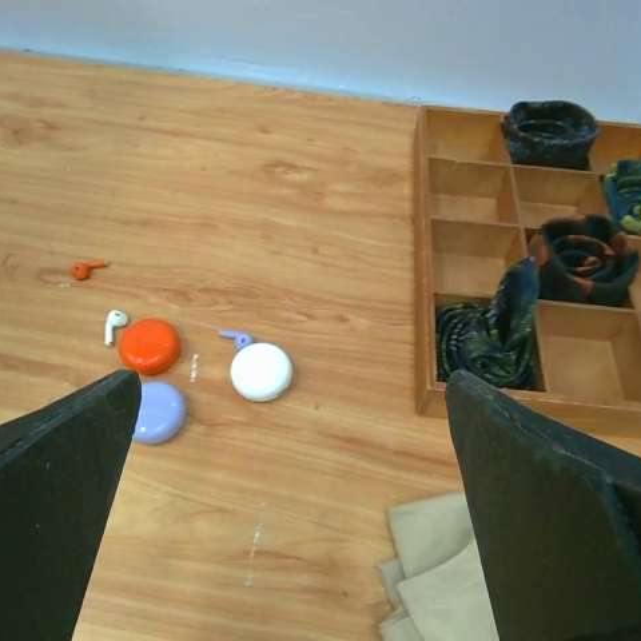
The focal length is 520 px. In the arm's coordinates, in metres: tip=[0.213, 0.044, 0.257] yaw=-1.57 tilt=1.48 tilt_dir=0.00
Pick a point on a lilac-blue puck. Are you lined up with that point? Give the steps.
Lilac-blue puck: at (162, 414)
Spot straight below the gripper: (295, 555)
Error right in the image ≈ -0.102 m
Error up in the image ≈ 0.094 m
Image right, in the arm's axes = (cos(yaw), sin(yaw)) = (cos(-1.57), sin(-1.57)) = (0.001, -1.000)
Image up, in the arm's axes = (-sin(yaw), cos(yaw)) = (1.000, 0.001)
Move = error right * image right + error up * image up = -0.102 * (0.001, -1.000) + 0.094 * (1.000, 0.001) = (0.094, 0.102) m
New position = tip + move = (0.213, 0.044) + (0.094, 0.102) = (0.307, 0.146) m
Distance to move = sqrt(0.094^2 + 0.102^2) = 0.139 m
Lined up (within 0.02 m)? 0.139 >= 0.02, so no
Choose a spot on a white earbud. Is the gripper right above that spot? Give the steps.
White earbud: at (118, 319)
Spot straight below the gripper: (295, 555)
Error right in the image ≈ -0.158 m
Error up in the image ≈ 0.186 m
Image right, in the arm's axes = (cos(yaw), sin(yaw)) = (cos(-1.57), sin(-1.57)) = (0.001, -1.000)
Image up, in the arm's axes = (-sin(yaw), cos(yaw)) = (1.000, 0.001)
Move = error right * image right + error up * image up = -0.158 * (0.001, -1.000) + 0.186 * (1.000, 0.001) = (0.186, 0.158) m
New position = tip + move = (0.213, 0.044) + (0.186, 0.158) = (0.399, 0.202) m
Distance to move = sqrt(0.186^2 + 0.158^2) = 0.244 m
Lined up (within 0.02 m)? 0.244 >= 0.02, so no
